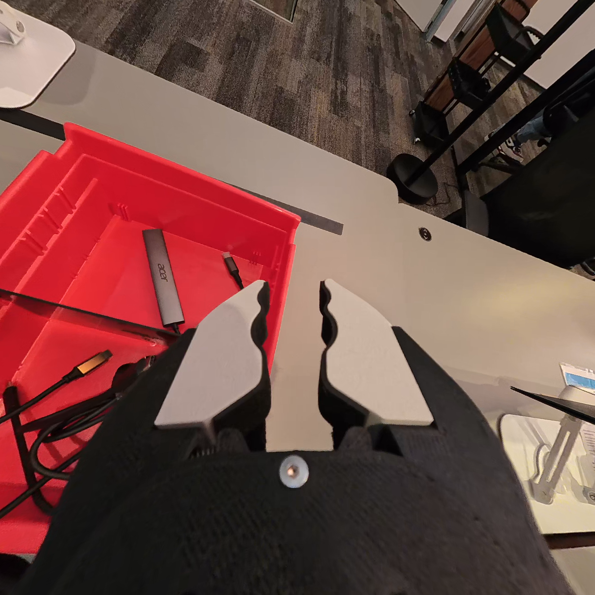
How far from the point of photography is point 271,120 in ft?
4.913

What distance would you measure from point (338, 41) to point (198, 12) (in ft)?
3.800

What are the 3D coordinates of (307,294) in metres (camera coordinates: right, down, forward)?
(0.015, -0.004, 0.354)

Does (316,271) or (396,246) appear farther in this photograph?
(396,246)

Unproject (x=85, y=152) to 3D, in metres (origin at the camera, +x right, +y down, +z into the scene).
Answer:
(-0.189, -0.129, 0.222)

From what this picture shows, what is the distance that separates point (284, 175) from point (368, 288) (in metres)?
0.231

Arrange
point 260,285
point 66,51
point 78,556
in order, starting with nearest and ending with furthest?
point 78,556, point 260,285, point 66,51

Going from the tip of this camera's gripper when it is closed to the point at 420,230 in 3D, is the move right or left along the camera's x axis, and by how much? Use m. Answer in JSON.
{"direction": "right", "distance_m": 0.271}

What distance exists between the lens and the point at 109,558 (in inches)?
1.57

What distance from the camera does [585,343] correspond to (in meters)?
0.620

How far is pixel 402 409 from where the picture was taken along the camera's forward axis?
2.59 inches

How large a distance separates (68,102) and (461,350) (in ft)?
2.332

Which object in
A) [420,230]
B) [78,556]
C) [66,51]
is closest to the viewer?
[78,556]

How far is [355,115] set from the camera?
1.822m

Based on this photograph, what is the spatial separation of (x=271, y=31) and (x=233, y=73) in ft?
2.183

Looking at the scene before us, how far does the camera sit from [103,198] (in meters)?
0.263

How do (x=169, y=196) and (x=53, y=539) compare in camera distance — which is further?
(x=169, y=196)

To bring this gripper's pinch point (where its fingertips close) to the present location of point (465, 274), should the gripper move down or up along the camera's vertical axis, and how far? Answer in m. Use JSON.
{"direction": "up", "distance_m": 0.044}

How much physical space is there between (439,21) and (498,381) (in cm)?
397.7

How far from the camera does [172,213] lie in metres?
0.278

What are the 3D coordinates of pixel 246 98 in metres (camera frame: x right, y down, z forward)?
(-0.304, -1.186, 1.489)

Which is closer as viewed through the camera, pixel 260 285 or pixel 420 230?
pixel 260 285

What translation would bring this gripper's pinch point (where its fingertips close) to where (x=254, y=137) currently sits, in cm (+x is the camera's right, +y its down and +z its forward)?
(-7.0, -26.0, 27.1)

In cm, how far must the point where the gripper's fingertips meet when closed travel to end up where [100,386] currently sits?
22.5

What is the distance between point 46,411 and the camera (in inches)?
8.60

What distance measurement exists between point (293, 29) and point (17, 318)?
2712 millimetres

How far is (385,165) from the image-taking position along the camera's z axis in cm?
174.2
